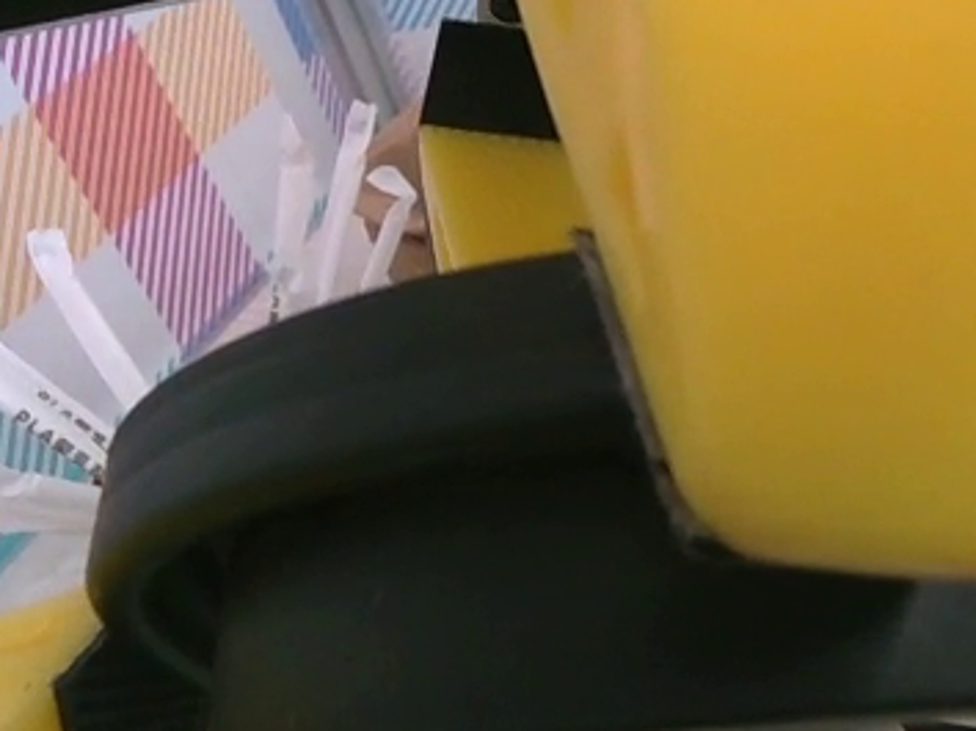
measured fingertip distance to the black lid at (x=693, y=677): 0.045 metres
